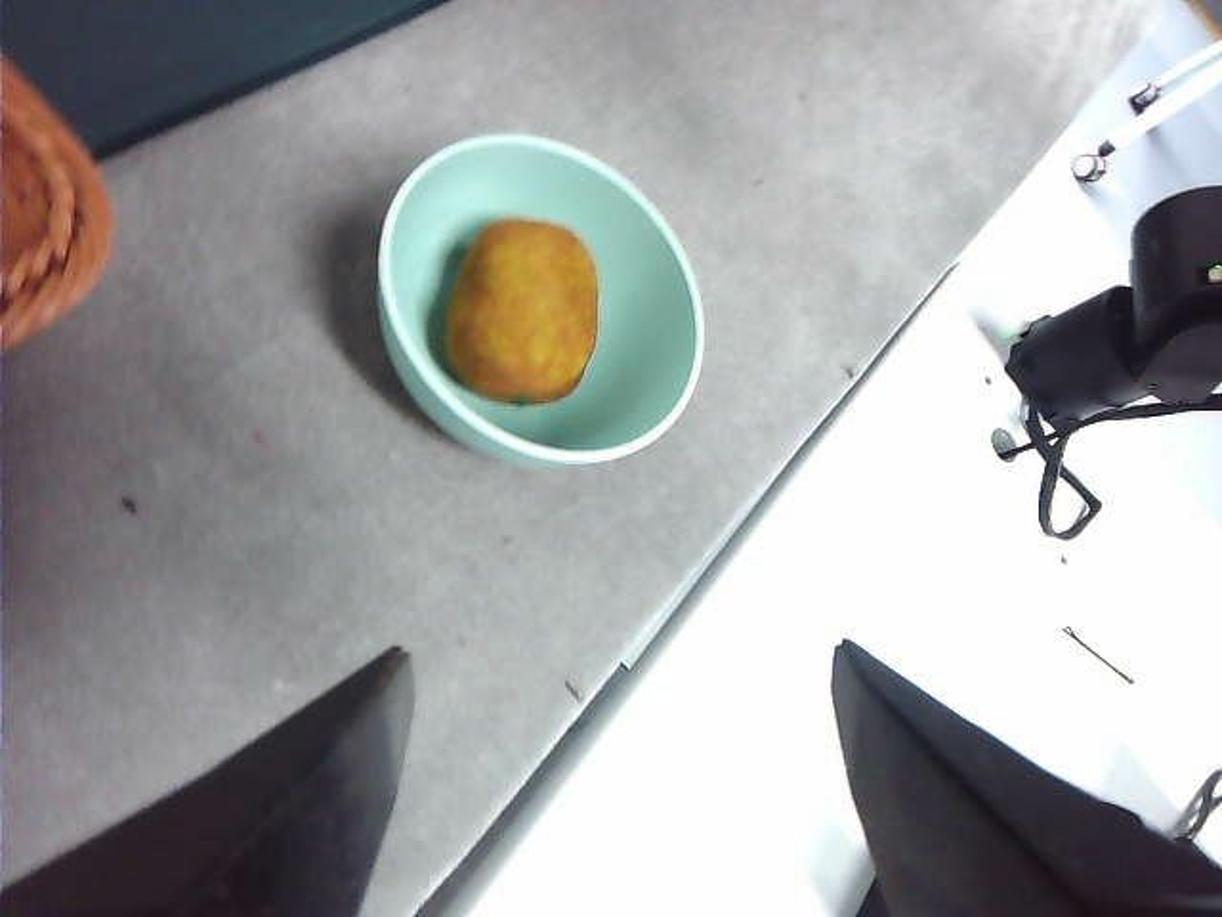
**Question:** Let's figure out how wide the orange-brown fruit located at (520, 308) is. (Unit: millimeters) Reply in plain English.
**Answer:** Measured across, the orange-brown fruit located at (520, 308) comes to 55 millimeters.

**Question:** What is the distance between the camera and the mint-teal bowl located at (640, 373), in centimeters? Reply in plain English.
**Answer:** The depth of the mint-teal bowl located at (640, 373) is 33.5 centimeters.

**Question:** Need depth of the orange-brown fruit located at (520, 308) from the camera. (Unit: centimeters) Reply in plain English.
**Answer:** The estimated depth of the orange-brown fruit located at (520, 308) from the camera is 30.3 centimeters.

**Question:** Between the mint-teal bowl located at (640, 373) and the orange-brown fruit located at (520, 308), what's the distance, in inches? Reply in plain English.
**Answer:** The direct distance between the mint-teal bowl located at (640, 373) and the orange-brown fruit located at (520, 308) works out to 2.2 inches.

